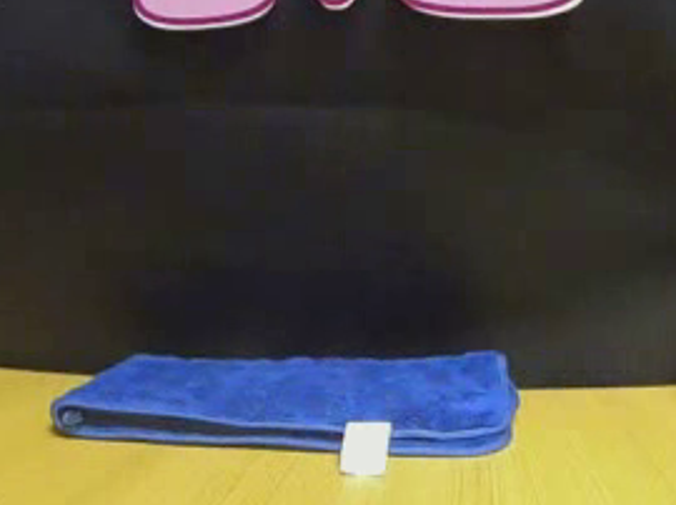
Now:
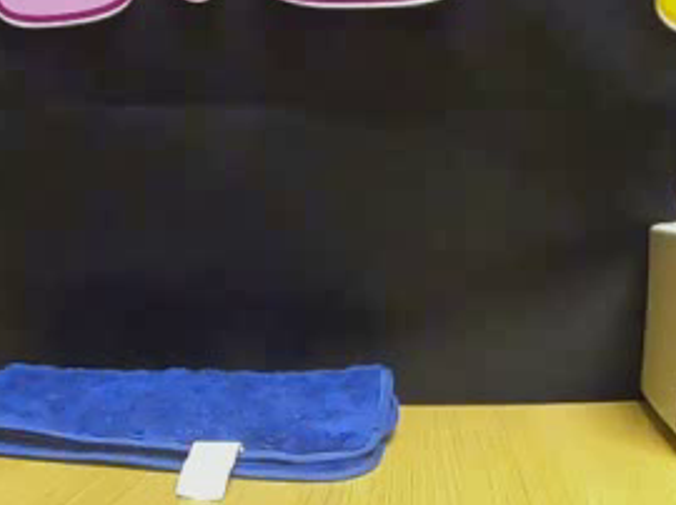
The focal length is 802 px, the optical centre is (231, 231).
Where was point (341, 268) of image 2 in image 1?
[463, 261]
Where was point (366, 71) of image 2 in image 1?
[491, 78]
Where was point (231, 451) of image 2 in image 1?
[384, 431]
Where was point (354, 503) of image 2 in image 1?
[503, 477]
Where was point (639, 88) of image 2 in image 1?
out of view
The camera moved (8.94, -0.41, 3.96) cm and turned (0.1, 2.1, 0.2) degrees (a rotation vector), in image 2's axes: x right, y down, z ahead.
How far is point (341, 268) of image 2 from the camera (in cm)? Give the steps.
Match in image 1: (463, 261)
Lens distortion: too large to triangulate
Depth by eye ≈ 66.4 cm
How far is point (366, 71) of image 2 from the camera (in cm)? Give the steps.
Match in image 1: (491, 78)
Lens distortion: too large to triangulate
Depth by eye ≈ 61.3 cm
